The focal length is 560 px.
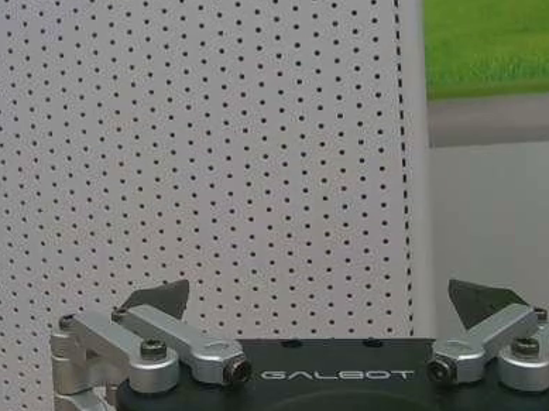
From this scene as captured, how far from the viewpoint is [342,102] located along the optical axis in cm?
48.9

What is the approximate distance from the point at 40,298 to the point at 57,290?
20mm

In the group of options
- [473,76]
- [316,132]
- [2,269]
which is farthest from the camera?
[473,76]

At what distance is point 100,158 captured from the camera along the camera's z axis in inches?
20.93

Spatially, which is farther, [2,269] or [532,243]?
[532,243]

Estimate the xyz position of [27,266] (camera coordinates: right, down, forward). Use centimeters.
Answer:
(-24.2, 5.9, 55.8)

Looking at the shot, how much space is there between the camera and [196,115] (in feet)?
1.677

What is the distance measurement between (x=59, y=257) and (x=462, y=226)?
720 millimetres

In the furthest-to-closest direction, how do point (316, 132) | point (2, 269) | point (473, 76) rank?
point (473, 76) → point (2, 269) → point (316, 132)

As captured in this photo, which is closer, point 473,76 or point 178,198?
point 178,198

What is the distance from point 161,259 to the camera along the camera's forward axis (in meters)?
0.535

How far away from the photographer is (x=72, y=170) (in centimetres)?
53.8

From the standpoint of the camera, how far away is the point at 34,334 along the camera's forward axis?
567mm

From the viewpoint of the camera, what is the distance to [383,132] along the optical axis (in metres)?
0.488

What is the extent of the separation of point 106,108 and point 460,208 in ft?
2.305

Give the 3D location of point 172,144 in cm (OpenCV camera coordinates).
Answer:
(-9.4, -5.7, 51.9)

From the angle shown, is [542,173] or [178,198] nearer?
[178,198]

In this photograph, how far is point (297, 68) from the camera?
0.491m

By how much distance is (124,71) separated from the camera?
1.694 feet

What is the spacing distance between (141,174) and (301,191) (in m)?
0.151

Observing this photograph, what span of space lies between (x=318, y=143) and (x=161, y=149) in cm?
14.6

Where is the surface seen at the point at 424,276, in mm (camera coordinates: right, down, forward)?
(137, 64, 513)

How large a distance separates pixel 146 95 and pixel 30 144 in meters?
0.127
